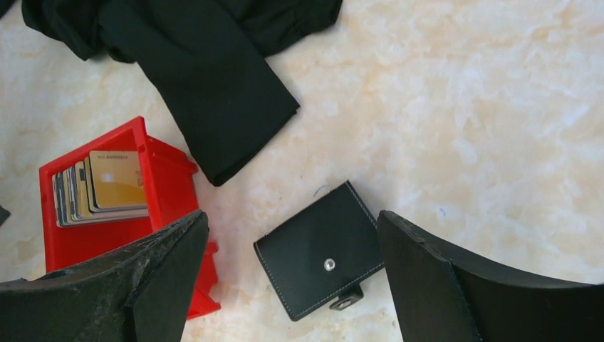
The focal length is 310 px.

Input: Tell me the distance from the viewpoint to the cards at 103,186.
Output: 10.7 inches
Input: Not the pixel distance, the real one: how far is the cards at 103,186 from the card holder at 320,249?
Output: 7.9 inches
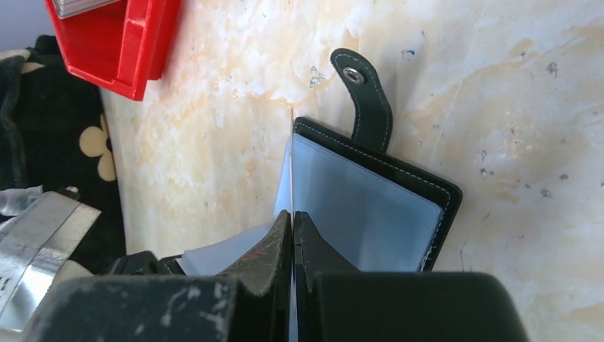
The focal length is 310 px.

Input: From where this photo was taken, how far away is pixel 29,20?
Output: 23.3 inches
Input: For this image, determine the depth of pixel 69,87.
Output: 18.7 inches
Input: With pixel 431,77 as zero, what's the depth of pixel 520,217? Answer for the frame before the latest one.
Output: -1.9 inches
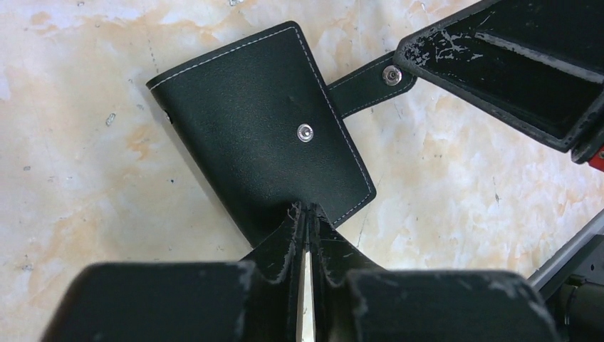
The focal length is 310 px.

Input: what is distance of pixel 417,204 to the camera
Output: 8.4 inches
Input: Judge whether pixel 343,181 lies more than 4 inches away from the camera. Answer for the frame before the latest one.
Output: Yes
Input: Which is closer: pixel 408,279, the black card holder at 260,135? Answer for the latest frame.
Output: Pixel 408,279
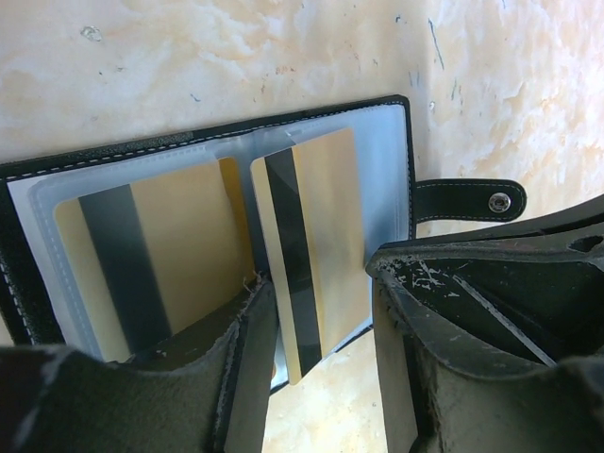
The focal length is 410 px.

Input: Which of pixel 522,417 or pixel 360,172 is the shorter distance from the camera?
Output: Pixel 522,417
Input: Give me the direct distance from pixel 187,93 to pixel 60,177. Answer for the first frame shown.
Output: 5.8 inches
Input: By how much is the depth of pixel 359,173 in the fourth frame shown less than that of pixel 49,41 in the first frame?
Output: 11.9 inches
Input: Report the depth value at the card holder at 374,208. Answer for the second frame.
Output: 6.2 inches
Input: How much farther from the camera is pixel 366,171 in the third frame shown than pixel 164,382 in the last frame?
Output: 4.8 inches
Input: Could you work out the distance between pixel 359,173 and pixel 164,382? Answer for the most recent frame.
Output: 5.2 inches
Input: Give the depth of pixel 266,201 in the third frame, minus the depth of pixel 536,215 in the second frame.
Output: 1.3 inches
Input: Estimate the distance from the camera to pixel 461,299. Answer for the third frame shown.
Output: 1.2 inches
